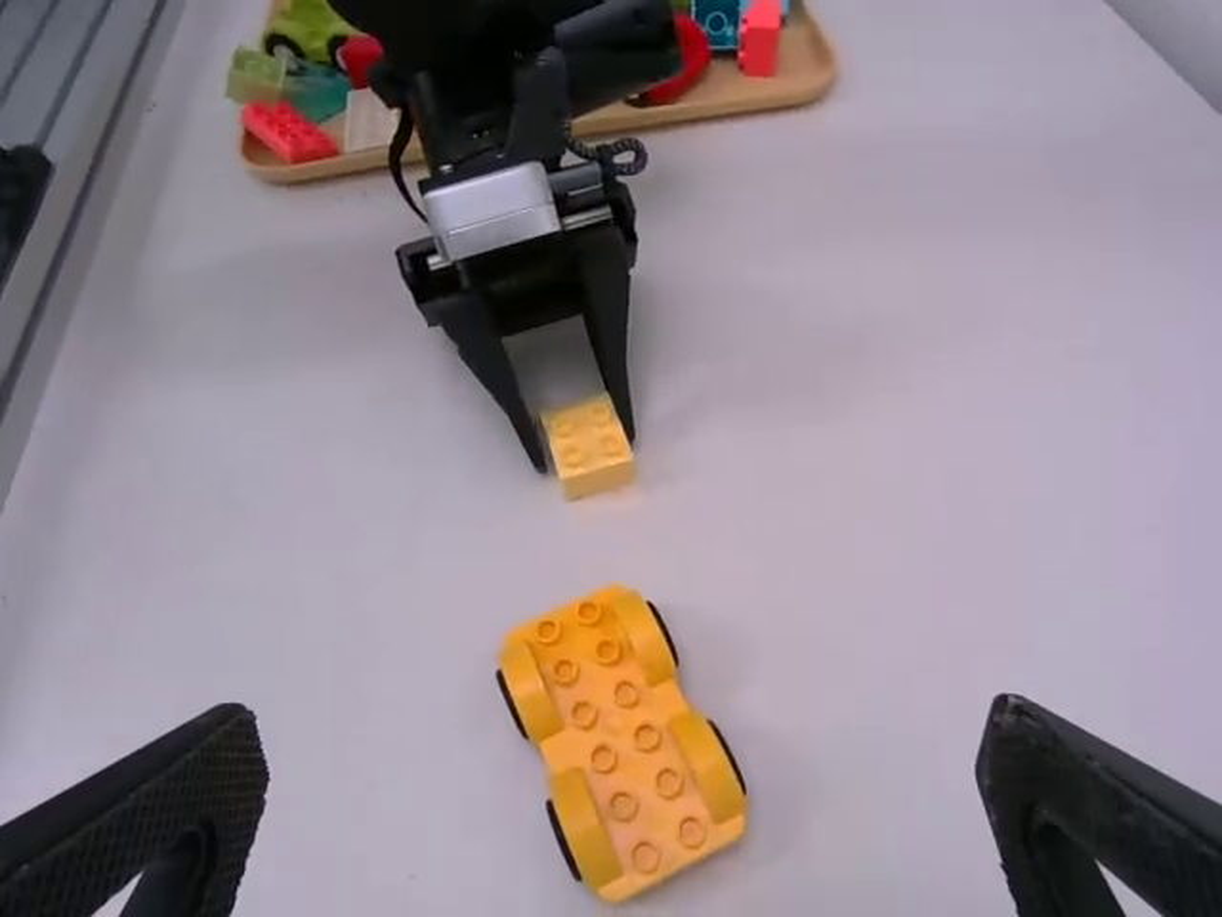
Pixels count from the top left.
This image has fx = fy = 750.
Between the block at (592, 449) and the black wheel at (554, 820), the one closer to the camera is the black wheel.
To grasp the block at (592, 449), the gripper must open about 0.031 m.
